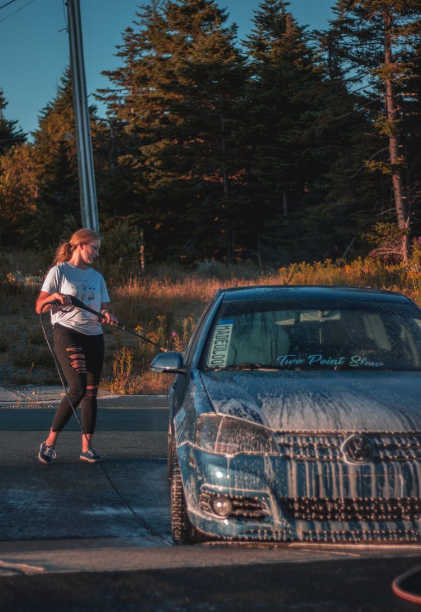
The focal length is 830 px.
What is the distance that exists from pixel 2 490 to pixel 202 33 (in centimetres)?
4835

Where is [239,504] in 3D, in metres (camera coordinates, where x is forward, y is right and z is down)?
(4.00, 0.14, 0.95)

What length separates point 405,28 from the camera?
2706 cm

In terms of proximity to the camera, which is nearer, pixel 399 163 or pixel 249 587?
pixel 249 587

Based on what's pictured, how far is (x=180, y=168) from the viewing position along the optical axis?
46.5 meters

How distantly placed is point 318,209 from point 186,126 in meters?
12.5

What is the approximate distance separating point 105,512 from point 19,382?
26.4 feet

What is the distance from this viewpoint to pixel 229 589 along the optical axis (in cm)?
347

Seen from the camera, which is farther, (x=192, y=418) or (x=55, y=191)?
(x=55, y=191)

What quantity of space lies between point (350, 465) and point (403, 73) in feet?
83.9

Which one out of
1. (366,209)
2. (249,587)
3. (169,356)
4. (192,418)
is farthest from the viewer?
(366,209)

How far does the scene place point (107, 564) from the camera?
382cm

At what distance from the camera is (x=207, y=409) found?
4.32m

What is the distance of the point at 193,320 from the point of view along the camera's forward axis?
56.7 ft

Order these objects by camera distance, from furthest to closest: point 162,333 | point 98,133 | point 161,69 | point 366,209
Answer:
point 98,133 → point 161,69 → point 366,209 → point 162,333

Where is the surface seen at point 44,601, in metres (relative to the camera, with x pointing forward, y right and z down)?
(3.35, -0.67, 1.19)

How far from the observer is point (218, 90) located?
148ft

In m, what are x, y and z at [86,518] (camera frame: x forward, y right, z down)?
(5.34, -0.79, 1.36)

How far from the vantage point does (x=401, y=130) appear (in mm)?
30062

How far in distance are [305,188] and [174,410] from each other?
40.0m

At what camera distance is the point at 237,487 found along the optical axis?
399 cm

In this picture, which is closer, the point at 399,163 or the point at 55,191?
the point at 399,163

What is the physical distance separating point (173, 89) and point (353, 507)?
148 ft
